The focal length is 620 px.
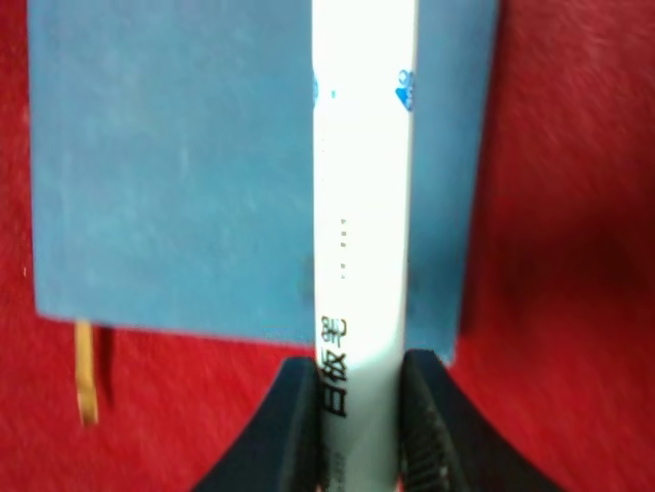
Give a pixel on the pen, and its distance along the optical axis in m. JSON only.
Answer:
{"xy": [363, 205], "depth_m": 0.098}

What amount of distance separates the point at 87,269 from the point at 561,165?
0.153 metres

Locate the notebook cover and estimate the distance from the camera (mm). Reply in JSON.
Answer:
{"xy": [175, 174], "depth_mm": 189}

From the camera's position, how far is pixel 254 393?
0.730ft

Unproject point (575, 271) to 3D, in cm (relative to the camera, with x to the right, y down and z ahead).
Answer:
(8.0, 1.0, 20.2)

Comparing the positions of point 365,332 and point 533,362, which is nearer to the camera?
point 365,332

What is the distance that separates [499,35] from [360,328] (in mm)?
129

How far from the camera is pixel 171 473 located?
0.762ft

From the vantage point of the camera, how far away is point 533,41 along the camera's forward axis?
0.629ft

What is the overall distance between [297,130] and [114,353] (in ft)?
0.355

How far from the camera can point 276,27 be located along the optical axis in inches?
7.06

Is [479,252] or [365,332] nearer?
[365,332]

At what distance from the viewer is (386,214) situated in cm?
9.9

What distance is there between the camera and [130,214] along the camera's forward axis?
0.635 feet

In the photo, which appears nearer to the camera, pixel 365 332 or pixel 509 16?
pixel 365 332

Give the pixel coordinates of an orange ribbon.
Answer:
[87,370]

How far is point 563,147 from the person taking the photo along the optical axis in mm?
196

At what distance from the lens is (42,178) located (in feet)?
0.644

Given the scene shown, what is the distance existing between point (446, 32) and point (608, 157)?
0.213 ft

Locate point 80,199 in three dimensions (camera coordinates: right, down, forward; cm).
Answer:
(-7.7, -1.3, 19.5)
